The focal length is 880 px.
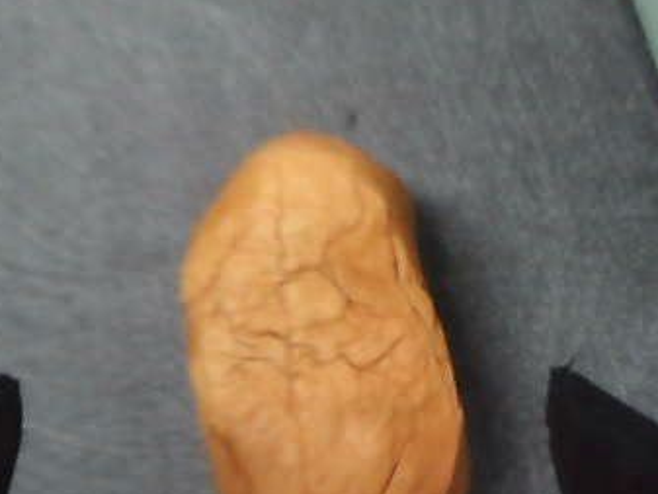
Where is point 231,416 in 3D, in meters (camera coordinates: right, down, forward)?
(-0.017, 0.030, 0.156)

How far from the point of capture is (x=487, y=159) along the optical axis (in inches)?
8.48

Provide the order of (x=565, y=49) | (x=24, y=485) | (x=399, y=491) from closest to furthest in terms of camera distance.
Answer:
(x=399, y=491) < (x=24, y=485) < (x=565, y=49)

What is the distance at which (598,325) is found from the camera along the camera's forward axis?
0.206 m

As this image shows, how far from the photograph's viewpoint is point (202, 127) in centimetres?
21.7

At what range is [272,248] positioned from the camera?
0.162 metres

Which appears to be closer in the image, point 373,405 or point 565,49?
point 373,405

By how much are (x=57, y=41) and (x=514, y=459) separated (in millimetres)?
151

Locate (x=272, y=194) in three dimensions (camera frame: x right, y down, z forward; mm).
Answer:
(-11, -10, 165)

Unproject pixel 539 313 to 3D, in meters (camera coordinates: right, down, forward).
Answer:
(0.048, 0.015, 0.206)

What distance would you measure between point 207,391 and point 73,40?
0.111 m

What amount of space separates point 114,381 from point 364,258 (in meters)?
0.074

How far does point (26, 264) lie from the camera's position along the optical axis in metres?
0.208

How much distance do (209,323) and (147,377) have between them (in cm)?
4.8

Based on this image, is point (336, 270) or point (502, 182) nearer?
point (336, 270)

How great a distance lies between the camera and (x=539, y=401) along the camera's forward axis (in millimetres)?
202

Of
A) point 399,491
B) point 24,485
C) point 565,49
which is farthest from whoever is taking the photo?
point 565,49

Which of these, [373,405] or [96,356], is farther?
[96,356]

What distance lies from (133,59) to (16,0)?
1.44 inches

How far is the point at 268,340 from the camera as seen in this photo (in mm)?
158

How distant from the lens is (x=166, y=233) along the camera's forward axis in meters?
0.210

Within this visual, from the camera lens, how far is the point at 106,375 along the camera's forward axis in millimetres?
201
